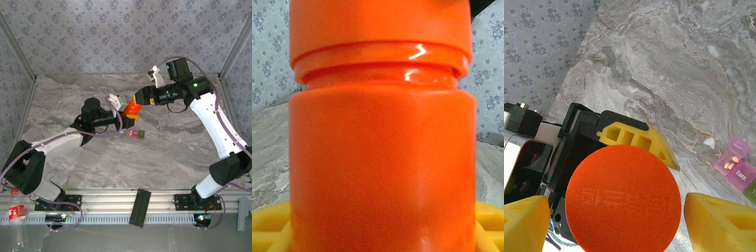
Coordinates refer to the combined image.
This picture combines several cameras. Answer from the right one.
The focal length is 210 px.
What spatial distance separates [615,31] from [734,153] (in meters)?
0.46

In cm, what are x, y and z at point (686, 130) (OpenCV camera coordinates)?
(11.0, 0.8, 41.2)

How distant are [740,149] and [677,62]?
0.754ft

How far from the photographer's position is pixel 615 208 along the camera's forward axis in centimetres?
8.3

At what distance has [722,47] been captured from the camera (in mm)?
402

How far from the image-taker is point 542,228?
8.4cm

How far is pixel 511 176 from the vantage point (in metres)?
0.10

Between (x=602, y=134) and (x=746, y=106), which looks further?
(x=746, y=106)

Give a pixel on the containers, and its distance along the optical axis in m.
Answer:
(745, 176), 0.320 m

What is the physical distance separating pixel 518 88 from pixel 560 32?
0.785 feet

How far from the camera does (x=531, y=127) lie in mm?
128

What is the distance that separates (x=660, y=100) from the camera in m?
0.46

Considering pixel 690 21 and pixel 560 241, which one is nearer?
pixel 690 21

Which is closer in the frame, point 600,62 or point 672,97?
point 672,97

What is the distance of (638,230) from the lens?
8.2 cm

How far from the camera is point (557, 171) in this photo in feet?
0.54

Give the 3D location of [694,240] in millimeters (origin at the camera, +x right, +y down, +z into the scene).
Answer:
(27, 47, 86)

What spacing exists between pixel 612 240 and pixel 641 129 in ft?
0.28
